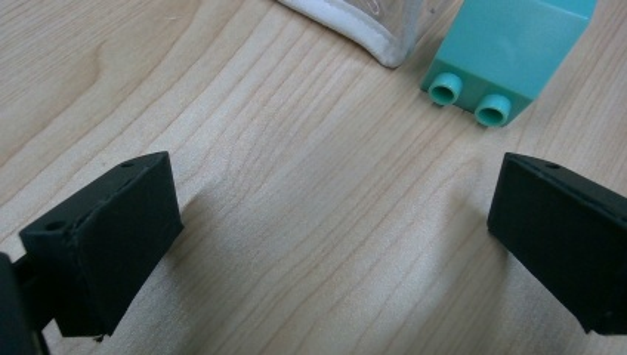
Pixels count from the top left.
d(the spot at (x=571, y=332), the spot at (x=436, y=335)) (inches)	1.4
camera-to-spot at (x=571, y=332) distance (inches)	3.4
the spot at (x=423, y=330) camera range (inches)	3.3
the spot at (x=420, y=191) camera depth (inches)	3.9
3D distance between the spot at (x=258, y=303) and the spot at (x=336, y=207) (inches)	1.4
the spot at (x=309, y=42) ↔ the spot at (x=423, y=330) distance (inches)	4.1
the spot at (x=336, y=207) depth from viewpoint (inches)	3.8
